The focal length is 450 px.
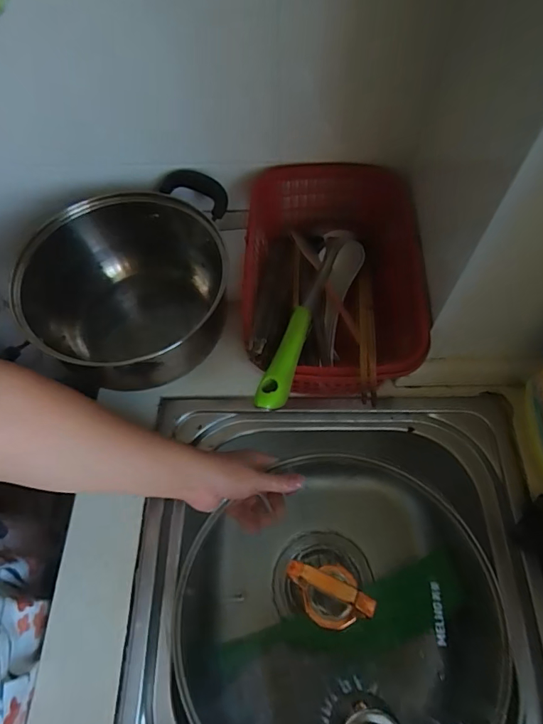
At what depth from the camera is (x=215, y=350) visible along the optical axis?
1.796ft

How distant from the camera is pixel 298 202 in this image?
583 mm

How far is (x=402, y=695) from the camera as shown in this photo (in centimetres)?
48.4

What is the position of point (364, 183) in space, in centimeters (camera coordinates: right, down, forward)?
(11.8, -22.6, 56.5)

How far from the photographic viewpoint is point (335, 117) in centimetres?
60.0

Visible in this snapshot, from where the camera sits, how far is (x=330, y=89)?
1.854 ft

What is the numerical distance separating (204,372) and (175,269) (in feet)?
0.496

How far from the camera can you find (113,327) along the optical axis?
620 mm

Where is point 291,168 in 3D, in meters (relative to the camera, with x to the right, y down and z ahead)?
(0.025, -0.239, 0.555)

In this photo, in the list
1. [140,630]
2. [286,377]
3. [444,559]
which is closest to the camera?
[286,377]

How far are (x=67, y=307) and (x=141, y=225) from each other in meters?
0.153

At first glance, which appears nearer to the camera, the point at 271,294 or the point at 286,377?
the point at 286,377

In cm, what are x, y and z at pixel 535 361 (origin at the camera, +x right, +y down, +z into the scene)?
(29.6, 0.0, 50.3)

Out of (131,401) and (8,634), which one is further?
(131,401)

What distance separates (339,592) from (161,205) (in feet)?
1.509

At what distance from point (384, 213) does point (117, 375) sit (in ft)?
1.273

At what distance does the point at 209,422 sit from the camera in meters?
0.527

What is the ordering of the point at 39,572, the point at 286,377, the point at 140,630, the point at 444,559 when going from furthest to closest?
1. the point at 444,559
2. the point at 39,572
3. the point at 140,630
4. the point at 286,377

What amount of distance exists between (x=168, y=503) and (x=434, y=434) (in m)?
0.309

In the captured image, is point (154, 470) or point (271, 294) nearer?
point (154, 470)

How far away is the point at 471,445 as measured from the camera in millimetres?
503

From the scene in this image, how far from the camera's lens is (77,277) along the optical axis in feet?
1.919

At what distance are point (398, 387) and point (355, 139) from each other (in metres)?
0.375
